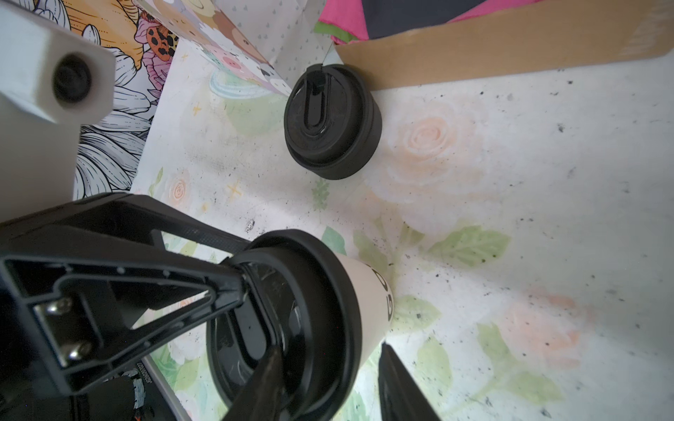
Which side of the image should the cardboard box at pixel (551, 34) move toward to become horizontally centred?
left
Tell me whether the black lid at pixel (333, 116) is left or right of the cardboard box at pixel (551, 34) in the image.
left
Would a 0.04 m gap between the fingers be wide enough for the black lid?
no
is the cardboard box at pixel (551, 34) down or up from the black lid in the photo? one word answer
up
